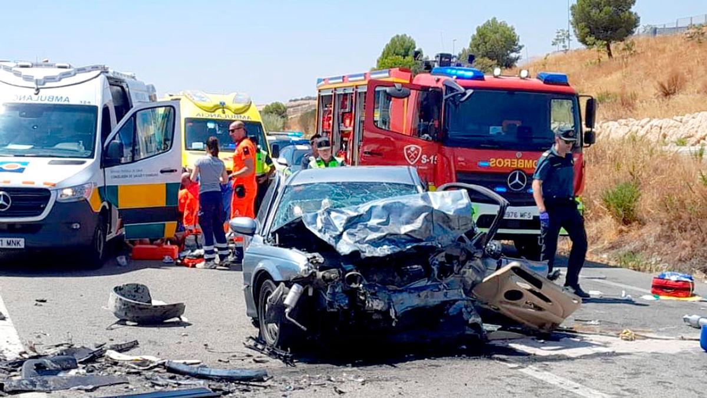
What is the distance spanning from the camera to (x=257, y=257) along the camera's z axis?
825 centimetres

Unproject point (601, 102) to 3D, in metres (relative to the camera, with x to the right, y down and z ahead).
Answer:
(10.30, -4.02, 39.84)

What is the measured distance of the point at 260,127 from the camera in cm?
1936

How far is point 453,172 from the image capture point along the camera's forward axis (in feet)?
46.1

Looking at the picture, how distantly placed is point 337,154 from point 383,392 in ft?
35.0

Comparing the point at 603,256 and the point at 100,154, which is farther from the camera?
the point at 603,256

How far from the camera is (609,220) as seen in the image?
56.1 ft

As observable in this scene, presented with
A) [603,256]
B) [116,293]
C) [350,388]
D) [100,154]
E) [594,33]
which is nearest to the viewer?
[350,388]

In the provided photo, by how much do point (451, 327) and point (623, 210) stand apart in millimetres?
9857

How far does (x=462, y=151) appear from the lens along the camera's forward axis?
1405 cm

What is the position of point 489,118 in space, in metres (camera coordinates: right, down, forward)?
(2.03, -1.20, 14.25)

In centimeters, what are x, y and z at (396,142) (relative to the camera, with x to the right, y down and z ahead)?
(64, -85, 1432)

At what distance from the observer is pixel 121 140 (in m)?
13.7

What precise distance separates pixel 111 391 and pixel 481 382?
257 centimetres

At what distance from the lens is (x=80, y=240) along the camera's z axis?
1305cm

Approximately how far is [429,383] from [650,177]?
40.1 ft

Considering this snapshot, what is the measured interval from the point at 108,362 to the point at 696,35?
48250 millimetres

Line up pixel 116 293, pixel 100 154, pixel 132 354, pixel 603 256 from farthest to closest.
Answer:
pixel 603 256
pixel 100 154
pixel 116 293
pixel 132 354

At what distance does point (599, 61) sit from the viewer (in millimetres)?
53969

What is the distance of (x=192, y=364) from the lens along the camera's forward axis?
7.36m

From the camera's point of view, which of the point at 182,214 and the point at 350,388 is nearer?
the point at 350,388

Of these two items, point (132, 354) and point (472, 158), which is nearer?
point (132, 354)

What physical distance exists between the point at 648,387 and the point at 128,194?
29.1ft
